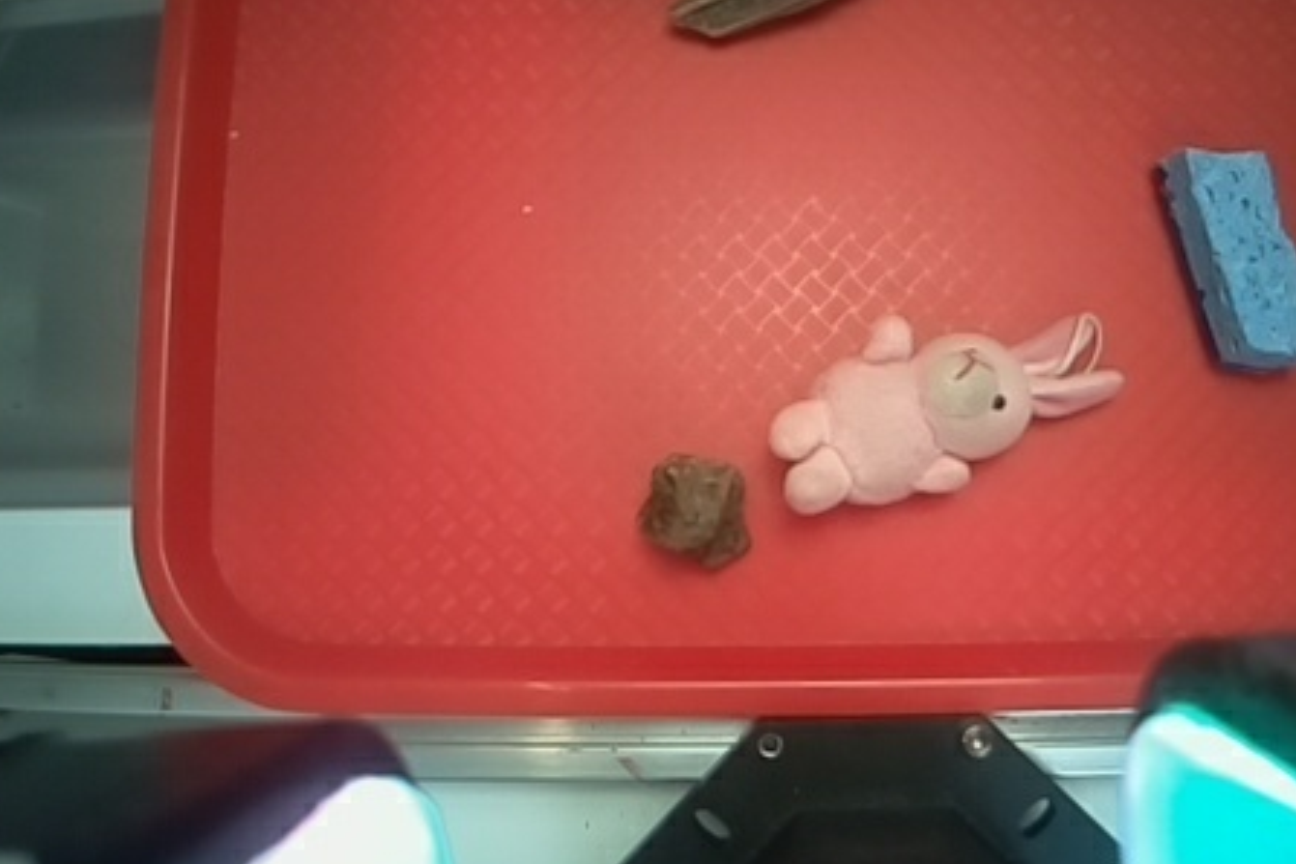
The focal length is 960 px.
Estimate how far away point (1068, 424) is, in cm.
29.3
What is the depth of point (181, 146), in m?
0.276
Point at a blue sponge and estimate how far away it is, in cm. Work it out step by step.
Pixel: (1242, 253)
Edges: (1207, 151), (1278, 369)
Size in pixels = sqrt((1278 - 1207)^2 + (369 - 151)^2) = 229 px
True size: about 6.8 cm
Depth = focal length * true size / size in pixels = 960 * 6.8 / 229 = 28.5 cm
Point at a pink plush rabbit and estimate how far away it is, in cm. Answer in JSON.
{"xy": [911, 418], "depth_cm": 26.8}
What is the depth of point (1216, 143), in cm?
30.0
